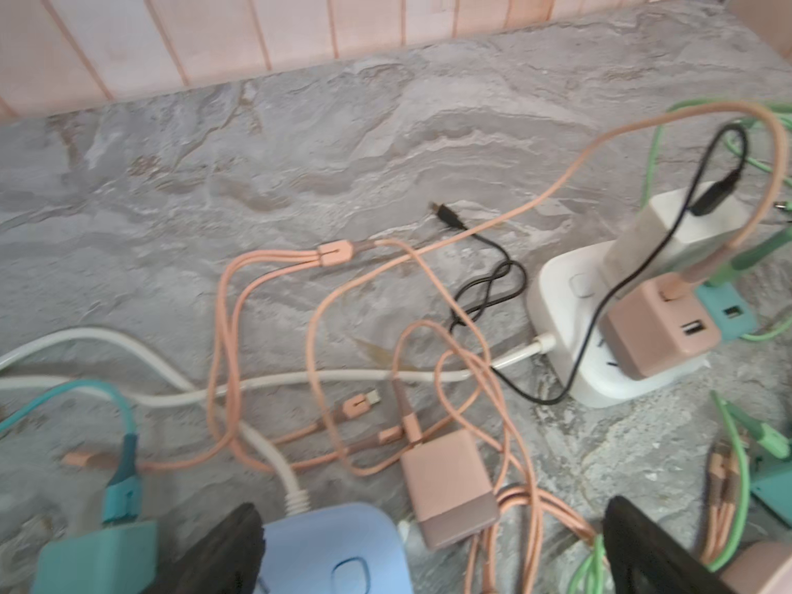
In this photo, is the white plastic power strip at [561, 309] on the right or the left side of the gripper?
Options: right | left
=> right
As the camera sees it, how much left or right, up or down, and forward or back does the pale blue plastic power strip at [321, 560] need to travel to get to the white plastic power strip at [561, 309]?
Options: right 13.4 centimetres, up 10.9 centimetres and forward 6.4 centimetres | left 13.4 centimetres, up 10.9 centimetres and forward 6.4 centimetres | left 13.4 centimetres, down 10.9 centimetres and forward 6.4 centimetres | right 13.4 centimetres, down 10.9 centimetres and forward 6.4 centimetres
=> right 13.4 centimetres, up 10.9 centimetres and forward 6.4 centimetres
